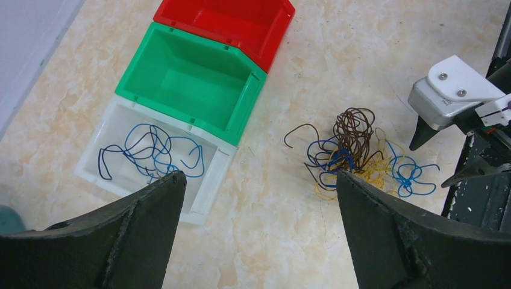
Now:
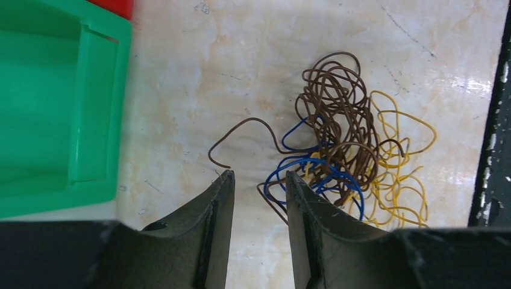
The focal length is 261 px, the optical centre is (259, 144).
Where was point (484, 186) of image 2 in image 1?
[450, 209]
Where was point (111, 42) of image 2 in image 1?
[258, 81]
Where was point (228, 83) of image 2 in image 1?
[301, 111]
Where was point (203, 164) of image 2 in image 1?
[278, 147]
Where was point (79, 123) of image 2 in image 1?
[237, 108]
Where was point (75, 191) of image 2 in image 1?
[227, 133]
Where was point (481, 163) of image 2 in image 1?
[449, 193]
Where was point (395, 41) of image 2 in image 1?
[398, 109]
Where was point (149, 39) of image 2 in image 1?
[270, 84]
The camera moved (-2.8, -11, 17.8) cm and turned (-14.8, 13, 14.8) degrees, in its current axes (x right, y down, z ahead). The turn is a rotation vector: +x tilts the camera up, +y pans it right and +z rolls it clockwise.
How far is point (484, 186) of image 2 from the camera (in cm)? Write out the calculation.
Same point in image 1: (450, 209)
Lens distortion: small
With the camera's turn undone = (450, 209) rotated by (14.8, -13, -14.8) degrees = (371, 100)
Parallax in x = 371 - 484 = -113 px
Pixels from centre = 371 - 259 = 112 px
Depth = (focal length * move right - pixels from centre * move ahead) / parallax = (261 * (-2.8) - 112 * 17.8) / (-113) = (-730.8 - 1993.6) / (-113) = -2724.4 / (-113) = 24.1 cm
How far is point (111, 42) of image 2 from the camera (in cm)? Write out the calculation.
Same point in image 1: (258, 81)
Lens distortion: small
With the camera's turn undone = (258, 81) rotated by (14.8, -13, -14.8) degrees = (166, 11)
Parallax in x = 166 - 111 = 55 px
Pixels from centre = 166 - 259 = -93 px
Depth = (focal length * move right - pixels from centre * move ahead) / parallax = (261 * (-2.8) - (-93) * 17.8) / 55 = (-730.8 - (-1655.4)) / 55 = 924.6 / 55 = 16.8 cm
